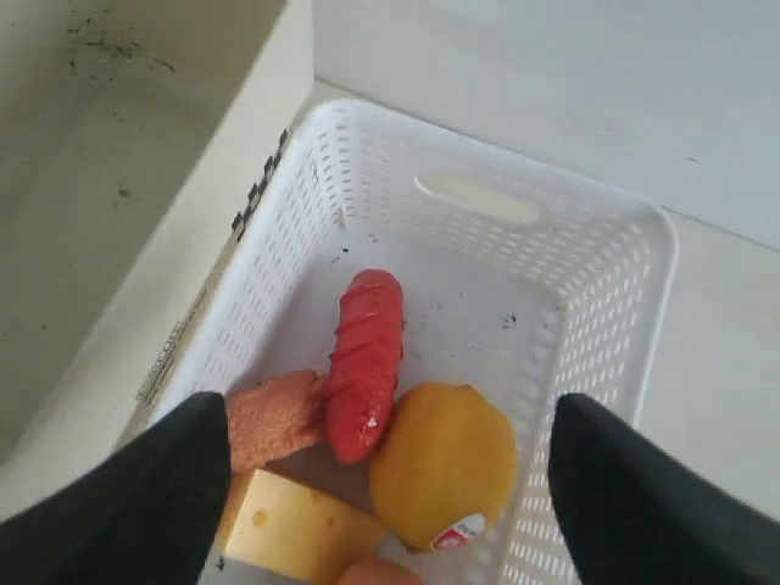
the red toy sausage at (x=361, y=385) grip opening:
2.7 cm
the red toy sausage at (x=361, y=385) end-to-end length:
8.7 cm
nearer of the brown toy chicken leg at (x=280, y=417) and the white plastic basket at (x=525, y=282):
the brown toy chicken leg
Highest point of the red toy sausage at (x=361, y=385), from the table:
5.0 cm
